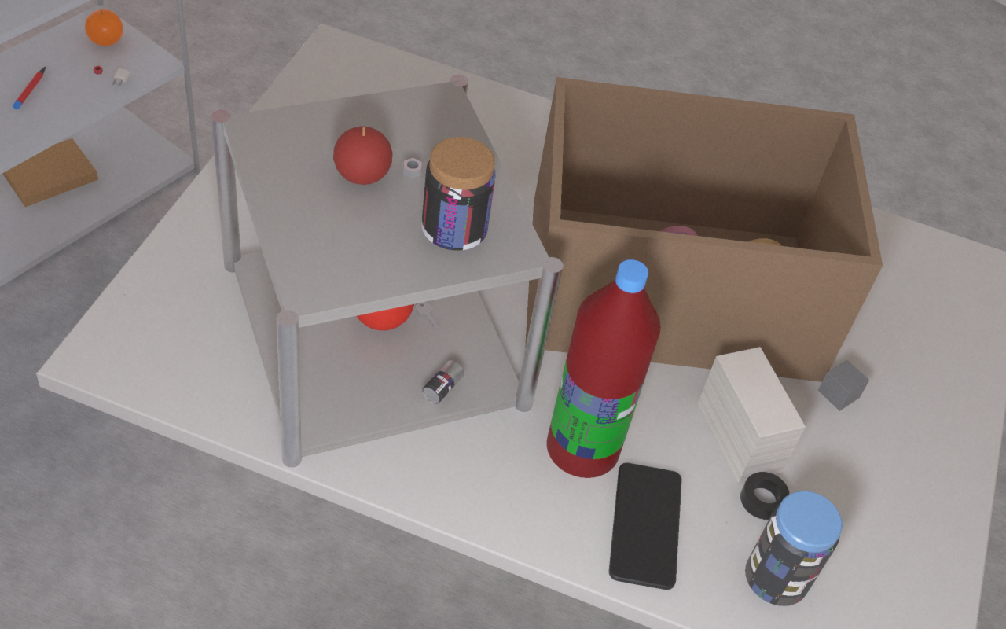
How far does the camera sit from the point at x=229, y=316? ~1.54 m
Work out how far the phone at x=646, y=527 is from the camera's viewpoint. ~1.41 m
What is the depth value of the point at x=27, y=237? ~2.57 m
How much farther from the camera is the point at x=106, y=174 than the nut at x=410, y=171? ~1.34 m
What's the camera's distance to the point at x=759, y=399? ~1.43 m
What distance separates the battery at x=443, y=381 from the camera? ~1.46 m
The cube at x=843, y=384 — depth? ~1.53 m
